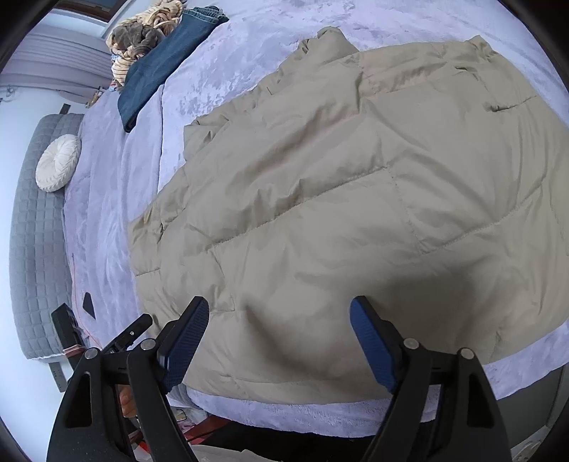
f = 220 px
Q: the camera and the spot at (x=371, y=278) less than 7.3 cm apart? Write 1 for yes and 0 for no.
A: 0
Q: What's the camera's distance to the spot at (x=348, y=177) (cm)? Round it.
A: about 12 cm
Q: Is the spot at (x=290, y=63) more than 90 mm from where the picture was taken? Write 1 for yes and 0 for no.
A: 1
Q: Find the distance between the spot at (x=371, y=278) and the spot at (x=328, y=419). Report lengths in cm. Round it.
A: about 17 cm
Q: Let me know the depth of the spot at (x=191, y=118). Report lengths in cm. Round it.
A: about 33 cm
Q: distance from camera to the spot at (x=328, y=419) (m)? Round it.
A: about 0.17 m
